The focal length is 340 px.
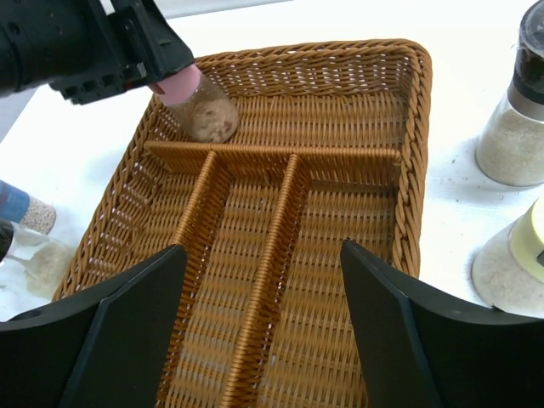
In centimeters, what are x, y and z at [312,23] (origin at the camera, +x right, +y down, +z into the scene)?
(5.3, -24.9, 45.0)

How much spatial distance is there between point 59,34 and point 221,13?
397 millimetres

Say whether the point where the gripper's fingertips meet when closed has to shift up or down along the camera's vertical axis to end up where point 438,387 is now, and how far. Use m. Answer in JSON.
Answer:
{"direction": "down", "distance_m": 0.016}

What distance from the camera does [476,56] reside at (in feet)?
1.13

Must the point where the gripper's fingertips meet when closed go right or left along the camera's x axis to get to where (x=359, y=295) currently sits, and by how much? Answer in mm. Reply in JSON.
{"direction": "right", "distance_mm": 36}

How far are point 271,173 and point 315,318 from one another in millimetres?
139

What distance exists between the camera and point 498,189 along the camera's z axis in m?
0.28

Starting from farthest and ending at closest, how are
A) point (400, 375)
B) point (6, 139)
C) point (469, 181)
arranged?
point (6, 139) > point (469, 181) > point (400, 375)

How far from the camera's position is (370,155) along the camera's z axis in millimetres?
262

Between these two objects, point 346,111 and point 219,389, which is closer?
point 219,389

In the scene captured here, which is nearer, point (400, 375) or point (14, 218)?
point (400, 375)

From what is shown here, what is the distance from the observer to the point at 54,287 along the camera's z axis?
0.36 metres

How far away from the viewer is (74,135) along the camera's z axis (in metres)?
0.51

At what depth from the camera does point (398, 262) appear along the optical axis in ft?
0.72

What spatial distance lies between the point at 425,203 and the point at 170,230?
251 millimetres

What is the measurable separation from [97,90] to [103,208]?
12.8 cm

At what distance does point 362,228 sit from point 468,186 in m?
0.10

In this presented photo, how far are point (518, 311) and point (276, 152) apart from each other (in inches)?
8.48

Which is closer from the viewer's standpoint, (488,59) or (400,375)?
(400,375)

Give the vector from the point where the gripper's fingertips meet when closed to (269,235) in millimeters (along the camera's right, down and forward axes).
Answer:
(2, 2, 110)

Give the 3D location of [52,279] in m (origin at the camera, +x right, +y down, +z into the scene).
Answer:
(-0.235, 0.077, 0.351)

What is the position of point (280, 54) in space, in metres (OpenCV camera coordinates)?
(0.008, -0.159, 0.349)

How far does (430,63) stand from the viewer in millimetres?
283

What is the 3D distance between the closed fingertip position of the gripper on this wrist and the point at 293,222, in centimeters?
14.6

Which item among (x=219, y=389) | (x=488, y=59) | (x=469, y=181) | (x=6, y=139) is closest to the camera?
(x=219, y=389)

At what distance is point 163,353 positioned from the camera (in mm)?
119

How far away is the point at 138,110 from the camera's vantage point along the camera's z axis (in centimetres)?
48.1
